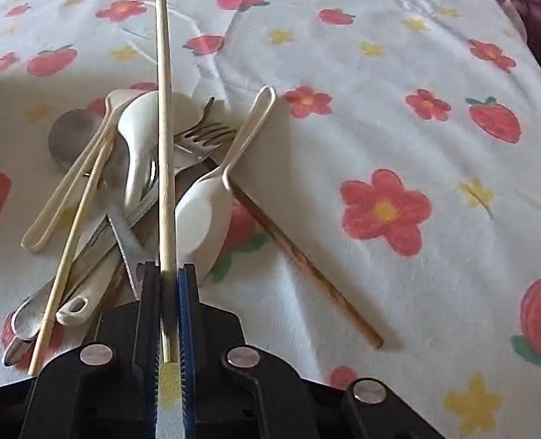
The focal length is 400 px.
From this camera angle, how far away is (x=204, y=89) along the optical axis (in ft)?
0.917

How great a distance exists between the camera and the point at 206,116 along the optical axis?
0.850 ft

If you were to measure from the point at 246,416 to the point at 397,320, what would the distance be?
0.129 meters

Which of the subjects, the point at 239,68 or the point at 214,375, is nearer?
the point at 214,375

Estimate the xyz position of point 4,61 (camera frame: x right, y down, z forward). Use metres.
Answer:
(-0.253, -0.153, 0.308)

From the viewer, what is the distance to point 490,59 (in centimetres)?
32.8

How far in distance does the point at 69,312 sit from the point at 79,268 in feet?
0.097

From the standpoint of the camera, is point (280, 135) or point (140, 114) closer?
point (140, 114)

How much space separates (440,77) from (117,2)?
341 mm

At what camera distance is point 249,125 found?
0.252 meters

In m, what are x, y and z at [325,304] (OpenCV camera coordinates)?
(0.027, 0.040, 0.189)

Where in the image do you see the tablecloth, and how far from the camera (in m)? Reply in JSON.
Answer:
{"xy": [401, 76], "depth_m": 0.298}

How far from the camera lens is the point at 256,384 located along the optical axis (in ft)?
0.251

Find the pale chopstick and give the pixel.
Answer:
(163, 129)

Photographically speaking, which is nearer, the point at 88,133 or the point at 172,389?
the point at 172,389

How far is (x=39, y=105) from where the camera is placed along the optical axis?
26.7cm

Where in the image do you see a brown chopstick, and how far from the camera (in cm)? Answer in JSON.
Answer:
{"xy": [309, 267], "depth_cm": 19.6}

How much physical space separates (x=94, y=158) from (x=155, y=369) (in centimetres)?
18.2

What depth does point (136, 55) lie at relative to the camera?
1.008ft

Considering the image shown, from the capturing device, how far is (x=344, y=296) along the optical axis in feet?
0.629
